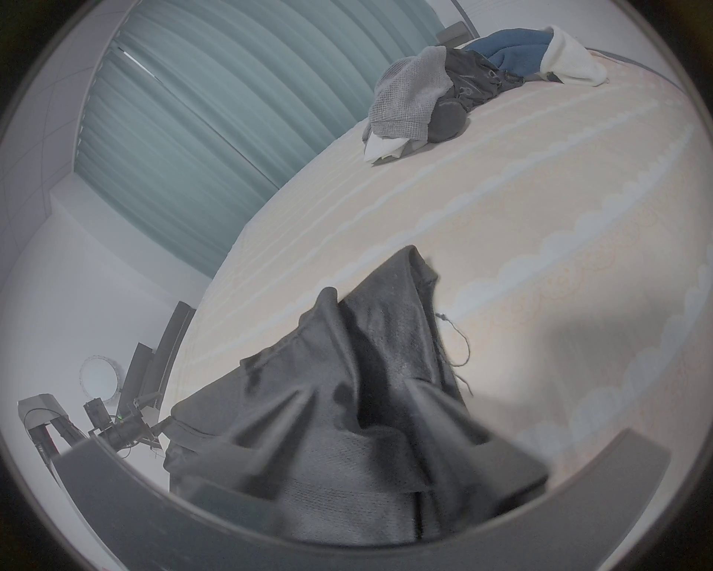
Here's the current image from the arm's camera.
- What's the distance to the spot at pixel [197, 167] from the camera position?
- 114.7cm.
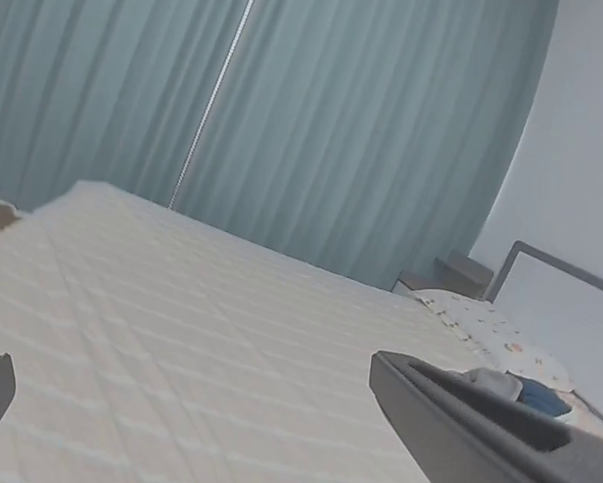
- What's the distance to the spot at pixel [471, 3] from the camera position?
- 184.4cm.
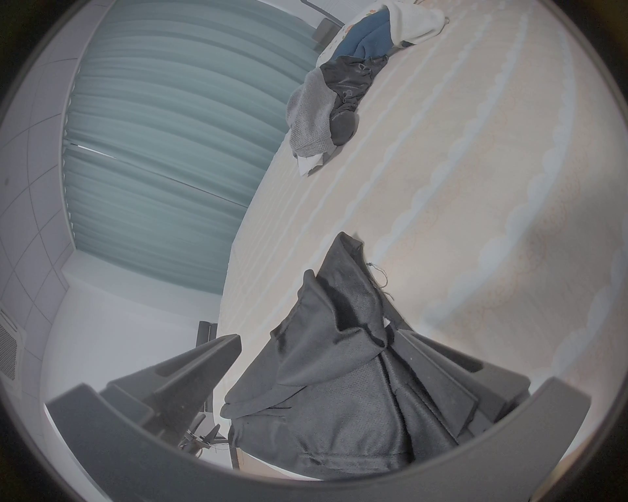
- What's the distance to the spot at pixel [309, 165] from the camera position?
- 31.7cm.
